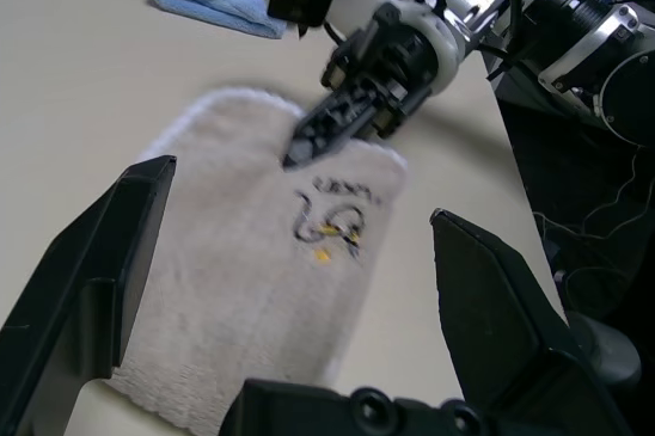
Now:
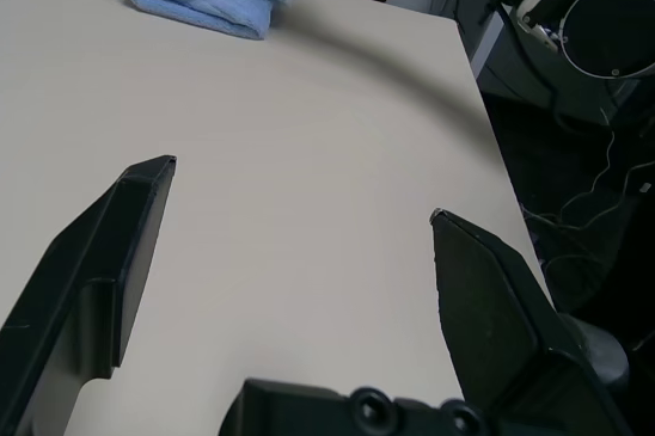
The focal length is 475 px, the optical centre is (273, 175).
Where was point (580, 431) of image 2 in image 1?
on the gripper
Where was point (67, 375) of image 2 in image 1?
on the gripper
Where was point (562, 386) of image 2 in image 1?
on the gripper
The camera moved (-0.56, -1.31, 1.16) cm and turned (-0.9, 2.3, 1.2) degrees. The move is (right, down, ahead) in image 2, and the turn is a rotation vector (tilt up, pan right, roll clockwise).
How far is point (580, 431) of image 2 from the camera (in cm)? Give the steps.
Same point in image 1: it moves with the camera, so can't triangulate
Depth ~ 7.4 cm
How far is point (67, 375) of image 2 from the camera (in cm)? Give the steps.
Same point in image 1: it moves with the camera, so can't triangulate
Depth ~ 7.2 cm
